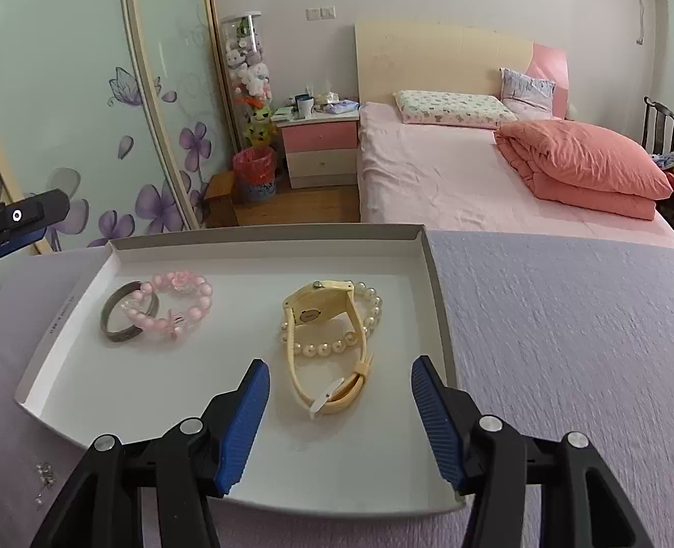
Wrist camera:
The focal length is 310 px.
**Question:** need distance the spot at pixel (x=272, y=336) to the spot at pixel (x=229, y=298)
Answer in meters. No need to be exact.
**Answer:** Approx. 0.06 m.

**Question:** How far off is the spot at pixel (x=229, y=298) from whoever took this picture? Answer in meters. No need to be exact.
**Answer:** Approx. 0.24 m.

**Question:** Answer this for the image: the spot at pixel (x=229, y=157) closer to the camera than the spot at pixel (x=122, y=367)? (Y/N)
**Answer:** N.

**Question:** Would you say the spot at pixel (x=376, y=322) sits under 0.4 m away from the camera? (Y/N)
**Answer:** Y.

**Question:** the depth at the spot at pixel (x=215, y=338)? Answer in meters. No need to be exact.
**Answer:** Approx. 0.22 m.

**Question:** What distance separates the spot at pixel (x=521, y=347) from the camera? Answer in meters. No need to be exact.
**Answer:** Approx. 0.19 m.

**Question:** Roughly how far is the spot at pixel (x=521, y=347) from the spot at pixel (x=229, y=157) in the actual scene? Answer in meters. No need to be exact.
**Answer:** Approx. 2.14 m.

